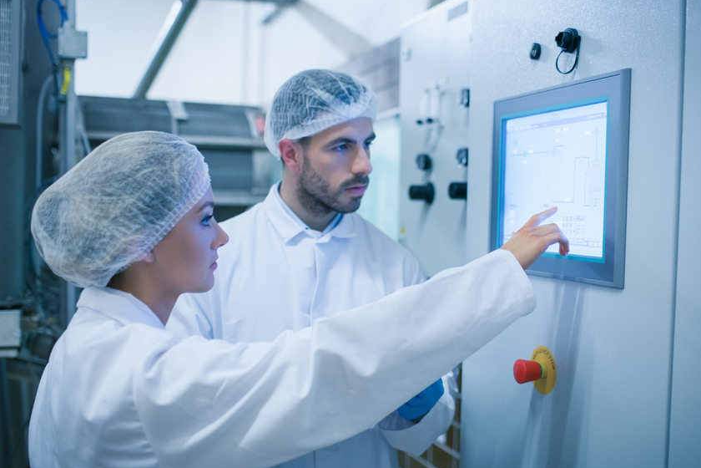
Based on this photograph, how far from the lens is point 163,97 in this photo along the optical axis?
5.02 m

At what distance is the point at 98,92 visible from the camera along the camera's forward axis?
4611 mm

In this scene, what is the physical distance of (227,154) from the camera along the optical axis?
271 centimetres

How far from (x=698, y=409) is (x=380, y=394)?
42cm

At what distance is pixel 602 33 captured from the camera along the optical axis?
0.82 m

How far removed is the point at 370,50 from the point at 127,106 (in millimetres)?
1226

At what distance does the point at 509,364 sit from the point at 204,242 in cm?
62

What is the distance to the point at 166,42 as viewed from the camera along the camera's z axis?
327cm

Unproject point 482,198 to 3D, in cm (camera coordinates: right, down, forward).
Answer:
(27, -7, 110)

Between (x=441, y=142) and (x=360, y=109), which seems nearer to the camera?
(x=360, y=109)

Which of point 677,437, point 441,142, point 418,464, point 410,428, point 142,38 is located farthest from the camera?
point 142,38

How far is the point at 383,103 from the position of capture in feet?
8.32

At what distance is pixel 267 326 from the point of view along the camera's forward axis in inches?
47.1

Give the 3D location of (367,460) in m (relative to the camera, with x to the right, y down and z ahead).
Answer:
(0.04, 0.52, 1.22)

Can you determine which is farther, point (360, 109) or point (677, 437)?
point (360, 109)

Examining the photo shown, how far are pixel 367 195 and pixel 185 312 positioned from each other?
56.2 inches

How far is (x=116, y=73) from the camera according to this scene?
15.3 ft

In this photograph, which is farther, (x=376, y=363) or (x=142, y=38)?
(x=142, y=38)

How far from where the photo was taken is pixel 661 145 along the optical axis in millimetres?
720

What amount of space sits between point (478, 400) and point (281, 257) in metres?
0.55

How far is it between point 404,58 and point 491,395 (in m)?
1.16

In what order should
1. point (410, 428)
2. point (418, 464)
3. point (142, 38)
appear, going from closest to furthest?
point (410, 428)
point (418, 464)
point (142, 38)

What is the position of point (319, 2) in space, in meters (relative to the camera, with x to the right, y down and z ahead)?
(-0.20, -1.49, 3.51)
